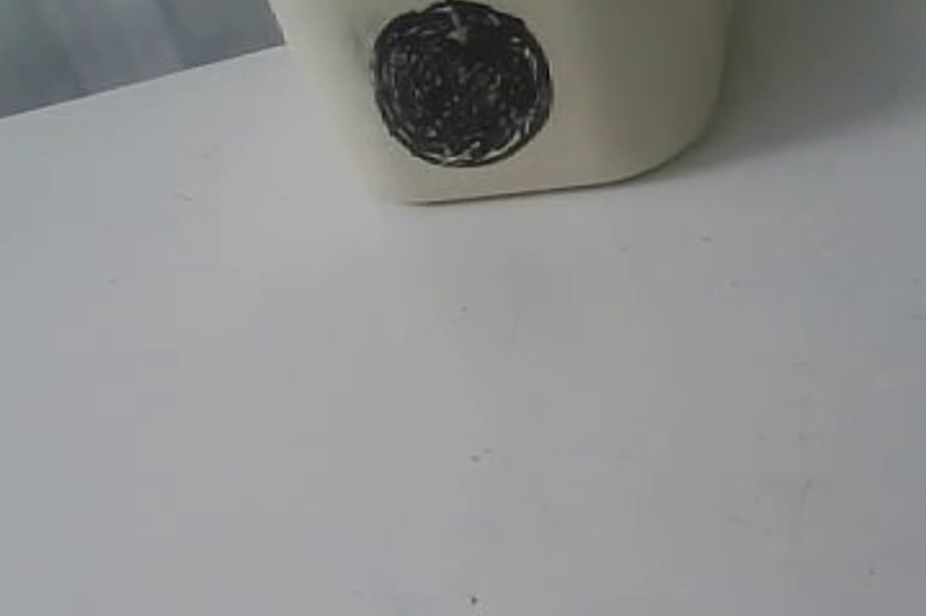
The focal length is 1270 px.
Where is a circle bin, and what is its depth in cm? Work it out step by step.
Location: (509, 68)
Endpoints: (305, 68), (723, 68)
Span in pixels = 723 - 305 = 418 px
Real span ≈ 15.5 cm
Distance from the camera = focal length × real span / span in pixels = 1270 × 15.5 / 418 = 47.1 cm
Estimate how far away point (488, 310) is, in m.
0.441
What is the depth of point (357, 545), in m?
0.362
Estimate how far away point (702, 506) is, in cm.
34.0
